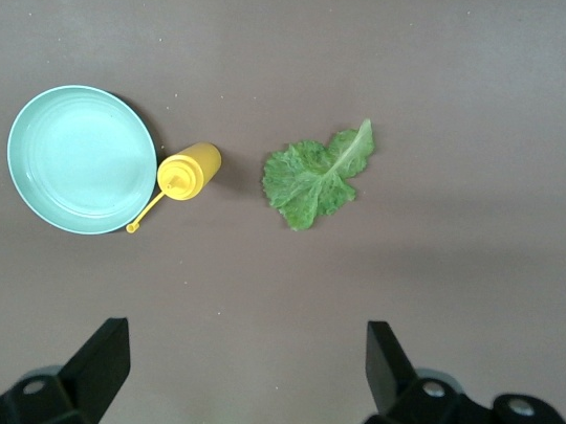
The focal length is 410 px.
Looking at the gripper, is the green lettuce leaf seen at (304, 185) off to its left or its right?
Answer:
right
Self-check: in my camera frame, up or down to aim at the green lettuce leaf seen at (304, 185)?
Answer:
up
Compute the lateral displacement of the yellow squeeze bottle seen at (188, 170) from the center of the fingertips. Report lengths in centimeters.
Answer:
7.7 cm to the left
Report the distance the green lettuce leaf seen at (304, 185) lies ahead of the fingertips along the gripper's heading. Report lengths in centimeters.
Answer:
roughly 37.9 cm
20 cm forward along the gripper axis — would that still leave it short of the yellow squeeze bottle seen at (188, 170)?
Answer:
yes
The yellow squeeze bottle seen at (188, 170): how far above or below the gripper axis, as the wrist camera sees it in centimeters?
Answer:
4.4 cm up
